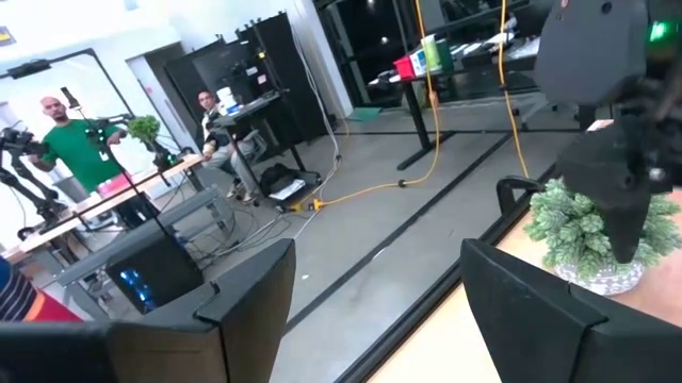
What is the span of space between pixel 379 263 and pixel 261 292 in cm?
222.4

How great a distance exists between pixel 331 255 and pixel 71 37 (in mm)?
3866

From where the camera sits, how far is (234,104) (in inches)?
144.83

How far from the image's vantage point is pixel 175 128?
4202 millimetres

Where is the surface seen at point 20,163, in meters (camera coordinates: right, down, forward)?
(-2.567, -0.247, 2.704)

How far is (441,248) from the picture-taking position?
2.15 m

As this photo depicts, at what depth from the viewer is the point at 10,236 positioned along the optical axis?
109.12 inches

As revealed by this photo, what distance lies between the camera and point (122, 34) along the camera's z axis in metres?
4.05

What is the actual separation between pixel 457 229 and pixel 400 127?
2761 mm

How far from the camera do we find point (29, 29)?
3578 mm

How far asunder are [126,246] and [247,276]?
301.6 centimetres

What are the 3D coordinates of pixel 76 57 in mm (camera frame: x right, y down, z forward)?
(-2656, -1356, 3375)

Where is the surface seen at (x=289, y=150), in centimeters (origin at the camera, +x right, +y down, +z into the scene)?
(-75.4, -60.7, 476.7)

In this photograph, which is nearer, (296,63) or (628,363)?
(628,363)

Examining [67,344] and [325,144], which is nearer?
[67,344]

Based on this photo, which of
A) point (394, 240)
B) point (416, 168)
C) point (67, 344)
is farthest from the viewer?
point (416, 168)

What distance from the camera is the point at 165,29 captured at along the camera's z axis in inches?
169.70

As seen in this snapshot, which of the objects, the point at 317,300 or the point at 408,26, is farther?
the point at 408,26

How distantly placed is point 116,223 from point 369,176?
2.41m

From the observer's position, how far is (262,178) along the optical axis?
3.87m

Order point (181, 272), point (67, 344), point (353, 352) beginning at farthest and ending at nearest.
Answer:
point (181, 272) > point (353, 352) > point (67, 344)

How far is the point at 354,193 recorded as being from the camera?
3379mm

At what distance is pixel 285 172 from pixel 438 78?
2040 millimetres
